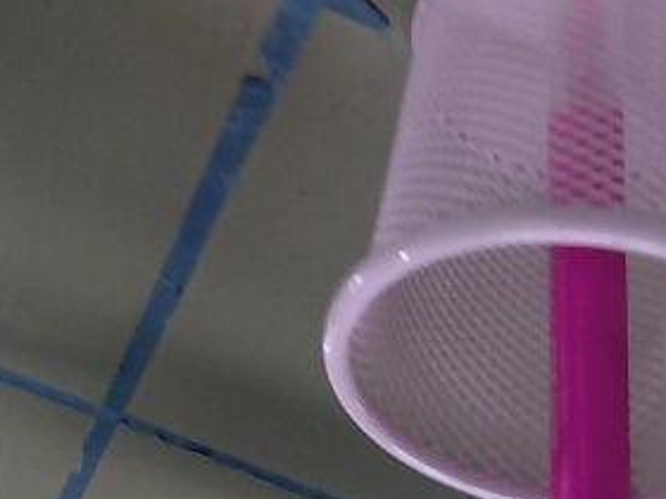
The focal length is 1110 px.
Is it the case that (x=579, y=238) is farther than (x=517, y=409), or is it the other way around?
(x=517, y=409)

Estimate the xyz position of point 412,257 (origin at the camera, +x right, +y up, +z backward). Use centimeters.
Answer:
(1.3, -0.1, -18.9)

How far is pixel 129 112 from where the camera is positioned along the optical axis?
1.024 feet

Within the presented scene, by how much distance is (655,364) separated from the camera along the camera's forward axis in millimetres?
249

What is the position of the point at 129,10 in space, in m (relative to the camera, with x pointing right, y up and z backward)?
(-0.053, 0.062, -0.283)

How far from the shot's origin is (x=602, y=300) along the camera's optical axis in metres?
0.22

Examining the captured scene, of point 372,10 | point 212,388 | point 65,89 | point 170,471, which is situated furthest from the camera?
point 170,471

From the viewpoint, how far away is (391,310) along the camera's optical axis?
0.748 feet

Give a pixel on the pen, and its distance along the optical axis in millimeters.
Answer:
(583, 386), 213 millimeters

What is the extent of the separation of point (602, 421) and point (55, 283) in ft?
0.76

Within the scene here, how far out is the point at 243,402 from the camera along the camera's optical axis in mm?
422

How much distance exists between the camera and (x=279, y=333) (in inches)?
15.06

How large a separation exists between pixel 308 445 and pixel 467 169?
0.26 m

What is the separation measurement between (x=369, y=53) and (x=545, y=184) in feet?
0.35

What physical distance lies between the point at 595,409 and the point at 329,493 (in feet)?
0.87

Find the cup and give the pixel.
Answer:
[495, 53]

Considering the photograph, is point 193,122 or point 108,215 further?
point 108,215

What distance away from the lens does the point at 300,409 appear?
0.42 m

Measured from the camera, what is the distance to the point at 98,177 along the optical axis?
337 mm
